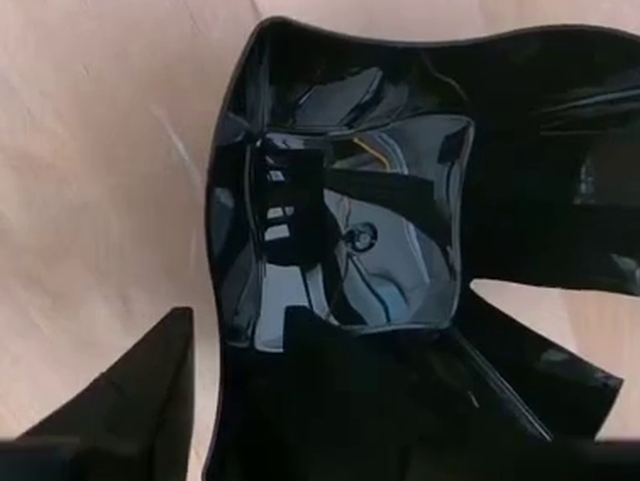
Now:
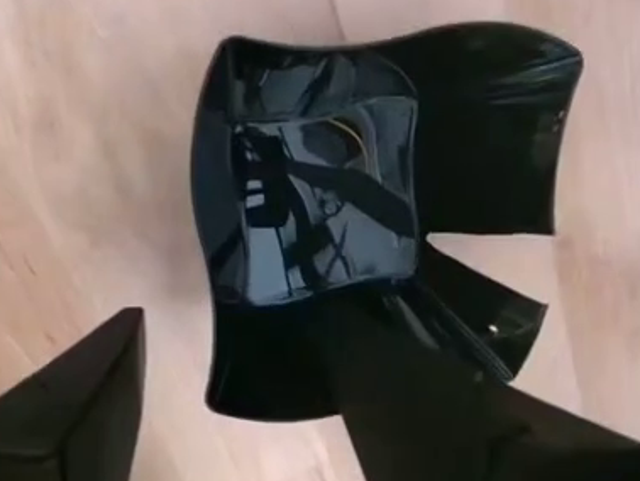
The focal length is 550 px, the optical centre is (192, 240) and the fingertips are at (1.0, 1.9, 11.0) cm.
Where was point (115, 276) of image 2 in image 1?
[5, 334]
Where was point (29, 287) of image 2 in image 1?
out of view
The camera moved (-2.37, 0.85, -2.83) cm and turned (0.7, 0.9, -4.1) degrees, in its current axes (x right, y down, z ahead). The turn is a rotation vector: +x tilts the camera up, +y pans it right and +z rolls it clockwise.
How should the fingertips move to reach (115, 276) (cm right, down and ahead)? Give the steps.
In image 1: (5, 334)
Lens distortion: small
With the camera's turn undone = (5, 334) rotated by (-0.7, -0.9, 4.1) degrees = (-12, 327)
Parallax in x = -12 - 115 = -127 px
Pixels from centre = -12 - 192 = -204 px
Depth = (focal length · move right - pixels from centre · move ahead) / parallax = (550 · (-2.37) - (-204) · (-2.83)) / (-127) = (-1303.5 - 577.32) / (-127) = -1880.82 / (-127) = 14.8 cm
Right of the camera = (x - centre x) · depth / focal length = (115 - 192) · 14.8 / 550 = -2.1 cm
Down from the camera = (y - centre y) · depth / focal length = (276 - 240) · 14.8 / 550 = 1.0 cm
Offset = (right, down, depth) - fingertips = (-2.1, 1.0, 14.8) - (1.0, 1.9, 11.0) = (-3.1, -0.9, 3.8) cm
Between the fingers? no
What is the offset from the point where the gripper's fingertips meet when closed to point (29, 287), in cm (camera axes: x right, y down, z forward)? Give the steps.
In image 1: out of view, so can't triangulate
Estimated depth ≈ 13.9 cm
Right of the camera = (x - centre x) · depth / focal length = (29 - 192) · 13.9 / 550 = -4.1 cm
Down from the camera = (y - centre y) · depth / focal length = (287 - 240) · 13.9 / 550 = 1.2 cm
Offset = (right, down, depth) - fingertips = (-4.1, 1.2, 13.9) - (1.0, 1.9, 11.0) = (-5.1, -0.7, 2.9) cm
Between the fingers? no
